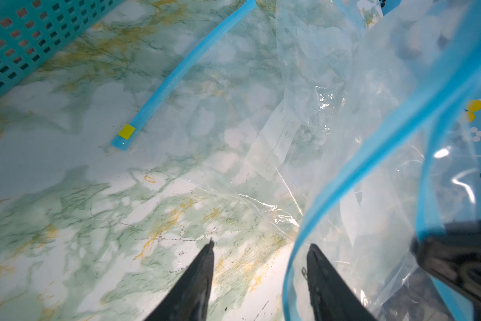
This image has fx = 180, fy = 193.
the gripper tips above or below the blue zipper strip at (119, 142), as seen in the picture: below
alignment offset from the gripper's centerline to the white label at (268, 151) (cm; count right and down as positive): (1.7, 3.7)
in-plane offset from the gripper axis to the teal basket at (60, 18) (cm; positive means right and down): (-17.1, -11.4)
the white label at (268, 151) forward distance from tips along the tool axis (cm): 18.7
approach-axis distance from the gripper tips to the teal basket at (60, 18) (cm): 12.5
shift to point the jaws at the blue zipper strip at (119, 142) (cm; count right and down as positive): (-14.8, -0.9)
